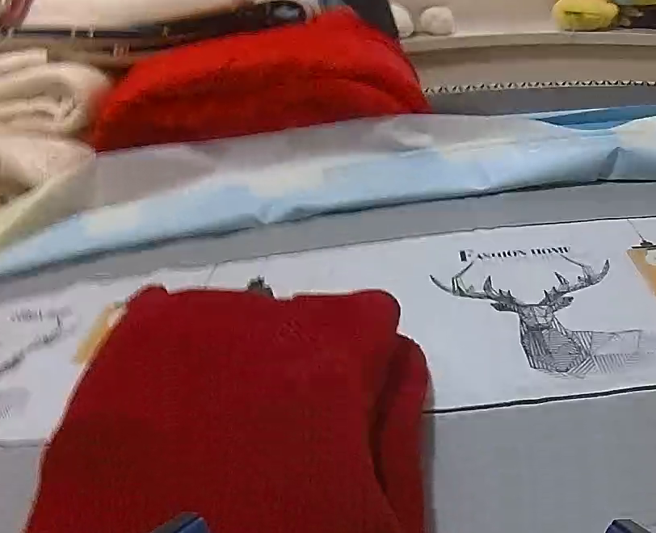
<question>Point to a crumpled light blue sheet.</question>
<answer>(494, 161)</answer>
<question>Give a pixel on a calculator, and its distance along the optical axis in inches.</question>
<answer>The camera can't see the calculator from here.</answer>
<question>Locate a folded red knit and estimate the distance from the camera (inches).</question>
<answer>(244, 435), 13.0 inches</answer>
